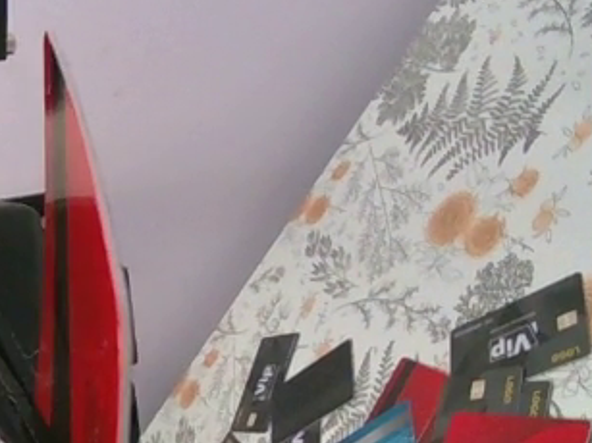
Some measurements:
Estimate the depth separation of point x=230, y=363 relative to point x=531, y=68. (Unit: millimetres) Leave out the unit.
112
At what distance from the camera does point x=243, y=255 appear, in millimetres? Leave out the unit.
818
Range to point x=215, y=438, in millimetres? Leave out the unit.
686
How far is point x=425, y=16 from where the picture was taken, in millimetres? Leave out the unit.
814
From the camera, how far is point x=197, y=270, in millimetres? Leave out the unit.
807
